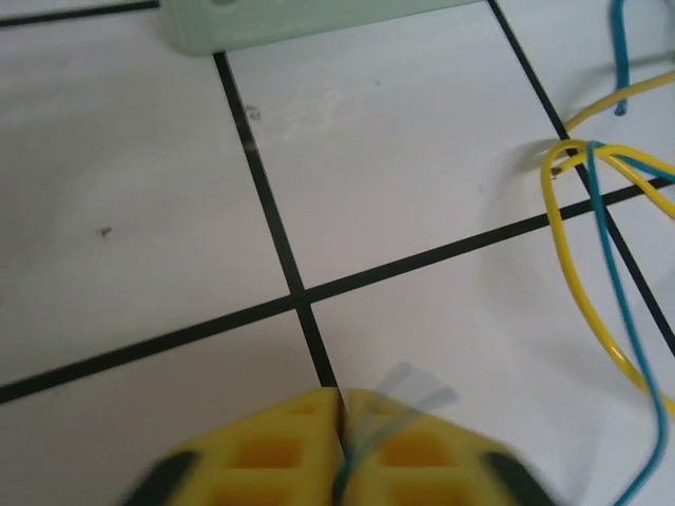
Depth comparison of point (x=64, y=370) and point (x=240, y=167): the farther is point (x=240, y=167).
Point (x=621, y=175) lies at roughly five inches from the camera.
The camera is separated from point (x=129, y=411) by four inches.
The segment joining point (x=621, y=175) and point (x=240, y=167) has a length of five inches.
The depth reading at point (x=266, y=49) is five inches.
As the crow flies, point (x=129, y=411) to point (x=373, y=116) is four inches.
